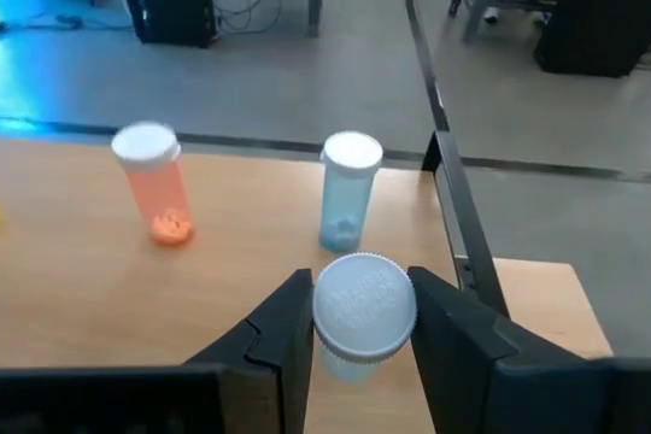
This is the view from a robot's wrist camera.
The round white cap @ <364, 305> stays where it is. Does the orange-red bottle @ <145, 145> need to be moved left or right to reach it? right
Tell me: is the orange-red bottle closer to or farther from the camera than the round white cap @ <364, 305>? farther
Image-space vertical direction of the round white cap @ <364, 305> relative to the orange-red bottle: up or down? down
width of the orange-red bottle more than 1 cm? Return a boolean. True
